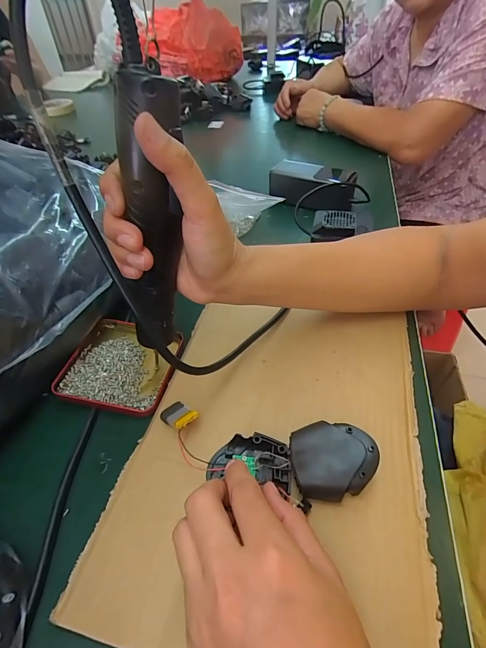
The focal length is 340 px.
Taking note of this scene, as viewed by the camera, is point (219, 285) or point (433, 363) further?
point (433, 363)

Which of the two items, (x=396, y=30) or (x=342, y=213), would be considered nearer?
(x=342, y=213)

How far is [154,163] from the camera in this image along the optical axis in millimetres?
202

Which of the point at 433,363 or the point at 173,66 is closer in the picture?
the point at 433,363

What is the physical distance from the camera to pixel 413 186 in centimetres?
85.3

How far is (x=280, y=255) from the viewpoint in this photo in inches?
11.26

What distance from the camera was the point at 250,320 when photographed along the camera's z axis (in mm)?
364

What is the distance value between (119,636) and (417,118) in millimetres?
824

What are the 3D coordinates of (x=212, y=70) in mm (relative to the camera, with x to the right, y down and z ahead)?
(-107, -891, 1197)

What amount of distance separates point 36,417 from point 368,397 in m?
0.299

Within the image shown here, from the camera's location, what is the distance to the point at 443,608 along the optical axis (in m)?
0.200

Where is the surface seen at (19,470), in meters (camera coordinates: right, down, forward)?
(-0.181, 0.119, 0.275)

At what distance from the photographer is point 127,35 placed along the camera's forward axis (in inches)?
7.55

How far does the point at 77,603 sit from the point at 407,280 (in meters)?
0.345

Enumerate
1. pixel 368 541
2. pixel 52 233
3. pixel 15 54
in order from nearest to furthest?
pixel 368 541 < pixel 52 233 < pixel 15 54

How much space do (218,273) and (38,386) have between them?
21.2cm

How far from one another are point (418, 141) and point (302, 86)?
1.206 feet

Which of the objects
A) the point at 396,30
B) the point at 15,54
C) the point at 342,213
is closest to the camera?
the point at 342,213

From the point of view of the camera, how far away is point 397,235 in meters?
0.330

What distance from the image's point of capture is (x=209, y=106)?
94.9 centimetres

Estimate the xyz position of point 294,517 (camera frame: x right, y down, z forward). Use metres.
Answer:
(0.031, 0.117, 0.206)

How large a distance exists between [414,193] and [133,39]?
838mm

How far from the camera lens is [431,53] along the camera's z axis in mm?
701
